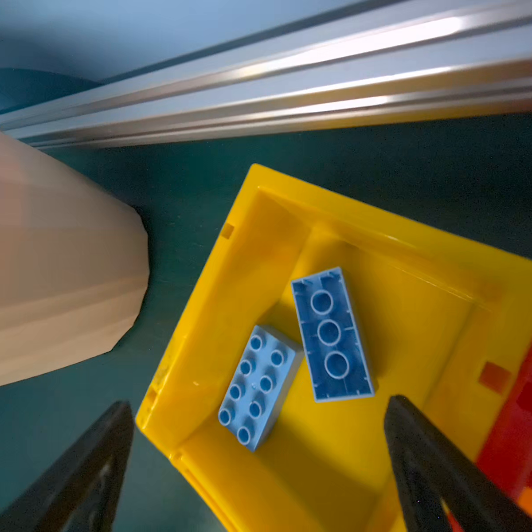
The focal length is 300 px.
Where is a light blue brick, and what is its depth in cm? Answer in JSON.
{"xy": [271, 359], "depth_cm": 17.3}
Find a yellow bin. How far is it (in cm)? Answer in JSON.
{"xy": [451, 300], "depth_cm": 15.2}
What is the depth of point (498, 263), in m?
0.09
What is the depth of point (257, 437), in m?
0.17
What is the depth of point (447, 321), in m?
0.15
